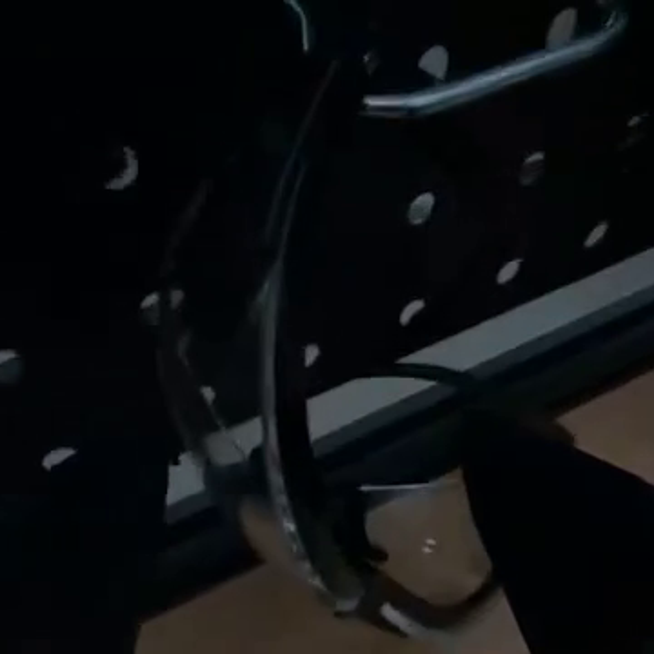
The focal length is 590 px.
Specify the displacement of the fingertips to the thin curved metal strip seen at (x=591, y=46), resolved along the gripper's left-right, up-down and forward-back axes. (in m) A rough figure will do. Reply in plain English.

0.06 meters to the right, 0.07 meters up and 0.04 meters forward from the fingertips.

